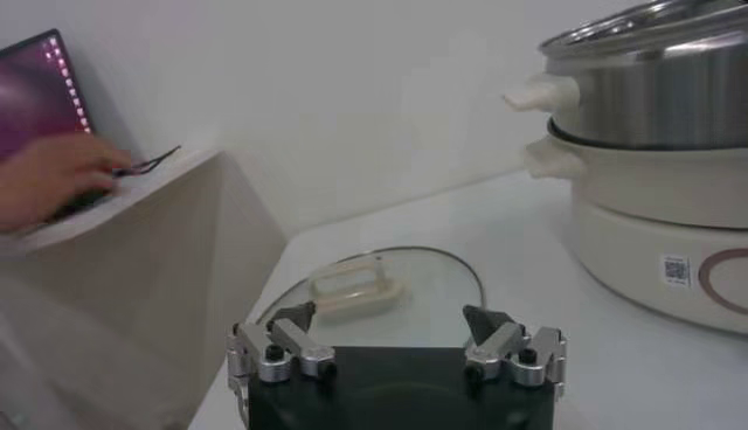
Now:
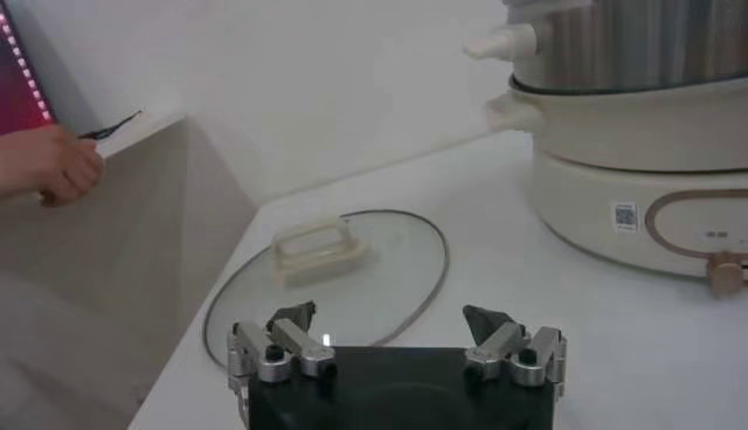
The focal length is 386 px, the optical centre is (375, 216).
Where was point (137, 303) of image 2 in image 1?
[167, 329]
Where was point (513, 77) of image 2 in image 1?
[552, 123]
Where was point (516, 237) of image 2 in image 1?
[554, 282]
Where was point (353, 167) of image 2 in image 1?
[383, 200]
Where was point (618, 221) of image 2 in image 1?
[668, 274]
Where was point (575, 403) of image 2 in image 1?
out of view
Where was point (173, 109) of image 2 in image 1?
[210, 143]
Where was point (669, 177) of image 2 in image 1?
[724, 233]
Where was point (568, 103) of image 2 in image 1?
[614, 156]
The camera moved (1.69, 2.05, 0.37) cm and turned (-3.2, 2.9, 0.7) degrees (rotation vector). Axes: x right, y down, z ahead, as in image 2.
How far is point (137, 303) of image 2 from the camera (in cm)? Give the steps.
Match in image 1: (167, 329)
Lens distortion: small
With the camera's turn undone = (167, 329) rotated by (3.2, -2.9, -0.7) degrees = (146, 312)
Shift in x = 146 - 137 = 9 px, too small to triangulate
Estimated depth: about 83.6 cm
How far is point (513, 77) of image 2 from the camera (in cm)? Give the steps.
Match in image 1: (552, 123)
Lens distortion: small
With the camera's turn undone = (552, 123) rotated by (3.2, -2.9, -0.7) degrees = (530, 100)
Shift in y = 100 - 77 = 23 px
Pixels from centre = 100 - 216 = -116 px
Depth = (focal length * move down - pixels from centre * move ahead) / shift = (386 * 2.05 - (-116) * 0.37) / 23 = (791.3 - (-42.92)) / 23 = 834.22 / 23 = 36.3 cm
